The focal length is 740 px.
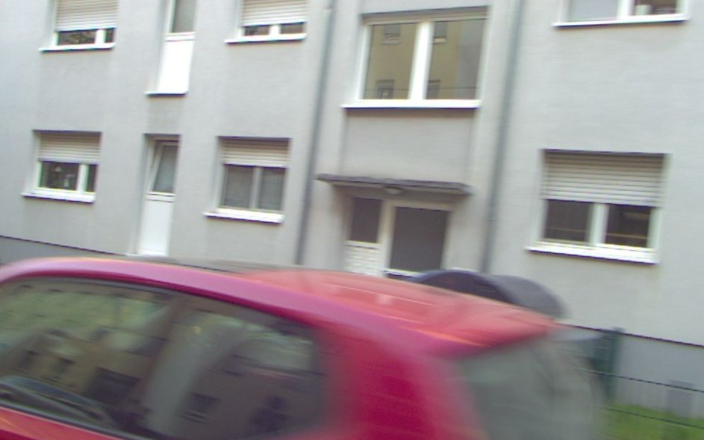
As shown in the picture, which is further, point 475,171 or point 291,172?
point 291,172

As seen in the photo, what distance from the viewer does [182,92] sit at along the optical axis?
13125mm

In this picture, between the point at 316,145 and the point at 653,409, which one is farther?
the point at 316,145

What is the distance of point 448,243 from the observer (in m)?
10.4

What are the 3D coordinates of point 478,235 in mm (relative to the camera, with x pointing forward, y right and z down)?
(10151, 1688, 210)

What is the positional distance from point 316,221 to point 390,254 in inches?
49.6

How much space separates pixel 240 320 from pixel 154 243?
11.5 metres

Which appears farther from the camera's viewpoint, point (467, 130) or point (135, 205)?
point (135, 205)

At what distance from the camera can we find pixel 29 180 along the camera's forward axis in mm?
14558

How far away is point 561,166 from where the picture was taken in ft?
32.6

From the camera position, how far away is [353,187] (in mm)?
11041

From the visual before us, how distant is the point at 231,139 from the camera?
12278 mm

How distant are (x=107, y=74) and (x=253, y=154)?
11.9 feet

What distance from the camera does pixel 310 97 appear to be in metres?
11.6

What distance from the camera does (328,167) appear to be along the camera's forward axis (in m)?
11.3

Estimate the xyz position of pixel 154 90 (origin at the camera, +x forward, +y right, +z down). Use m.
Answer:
(13.30, -3.61, -2.28)

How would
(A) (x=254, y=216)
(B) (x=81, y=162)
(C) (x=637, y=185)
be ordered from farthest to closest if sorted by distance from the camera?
(B) (x=81, y=162)
(A) (x=254, y=216)
(C) (x=637, y=185)

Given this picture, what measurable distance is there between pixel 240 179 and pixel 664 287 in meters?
6.70

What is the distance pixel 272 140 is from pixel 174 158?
242cm

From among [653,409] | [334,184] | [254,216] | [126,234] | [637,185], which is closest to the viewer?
[653,409]

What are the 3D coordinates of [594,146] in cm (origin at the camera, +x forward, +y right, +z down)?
(958, 302, -88)

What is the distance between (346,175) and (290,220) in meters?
1.14

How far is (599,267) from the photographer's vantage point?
30.9 feet
